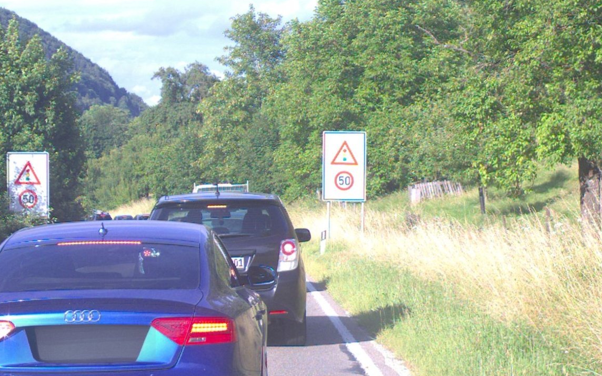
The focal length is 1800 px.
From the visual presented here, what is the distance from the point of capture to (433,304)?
71.6 feet

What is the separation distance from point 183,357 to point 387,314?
13.5 metres

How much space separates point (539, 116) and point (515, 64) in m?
1.01

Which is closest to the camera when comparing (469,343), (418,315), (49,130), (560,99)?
(469,343)

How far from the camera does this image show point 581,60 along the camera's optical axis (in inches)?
1008

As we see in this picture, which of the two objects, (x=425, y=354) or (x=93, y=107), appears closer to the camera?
(x=425, y=354)

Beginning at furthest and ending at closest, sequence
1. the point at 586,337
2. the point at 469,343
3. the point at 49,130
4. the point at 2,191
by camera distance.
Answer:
the point at 49,130 → the point at 2,191 → the point at 469,343 → the point at 586,337

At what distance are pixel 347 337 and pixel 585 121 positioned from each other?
1121cm

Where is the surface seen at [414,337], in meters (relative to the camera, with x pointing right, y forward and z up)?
(1.17, 18.60, -1.54)

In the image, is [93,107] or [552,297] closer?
[552,297]

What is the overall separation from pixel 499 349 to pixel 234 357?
6442mm

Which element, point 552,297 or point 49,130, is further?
point 49,130

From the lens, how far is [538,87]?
2957cm

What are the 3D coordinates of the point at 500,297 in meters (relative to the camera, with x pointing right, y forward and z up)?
(2.14, 19.38, -1.17)

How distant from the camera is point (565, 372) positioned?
44.4 ft

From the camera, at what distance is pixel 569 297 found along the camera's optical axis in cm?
1761

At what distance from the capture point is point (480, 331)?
1647 centimetres

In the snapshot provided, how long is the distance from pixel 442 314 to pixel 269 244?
10.2 ft

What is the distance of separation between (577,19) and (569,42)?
335mm

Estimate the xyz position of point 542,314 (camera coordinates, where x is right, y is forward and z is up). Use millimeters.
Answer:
(2255, 16835, -1175)

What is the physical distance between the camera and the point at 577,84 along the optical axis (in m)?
25.1

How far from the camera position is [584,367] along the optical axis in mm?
14712

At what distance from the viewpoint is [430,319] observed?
774 inches
